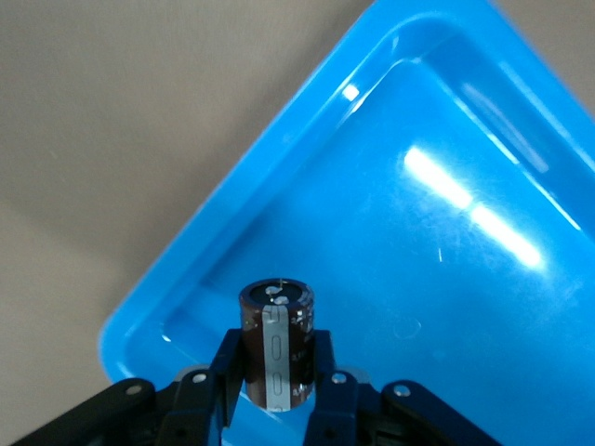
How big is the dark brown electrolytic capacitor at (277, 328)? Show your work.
Physical span ≈ 5.4 cm
Endpoints: (277, 279), (277, 411)
Span in the image = 411 − 279 = 132 px
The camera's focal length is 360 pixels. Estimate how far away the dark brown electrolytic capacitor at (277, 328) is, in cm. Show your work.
Distance = focal length × physical span / span in the image = 360 × 5.4 / 132 = 14.7 cm
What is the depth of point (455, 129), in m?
0.179
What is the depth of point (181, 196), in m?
0.196
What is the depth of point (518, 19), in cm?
16.6
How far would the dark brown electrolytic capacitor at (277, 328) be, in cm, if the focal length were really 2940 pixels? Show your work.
Distance = focal length × physical span / span in the image = 2940 × 5.4 / 132 = 120.3 cm
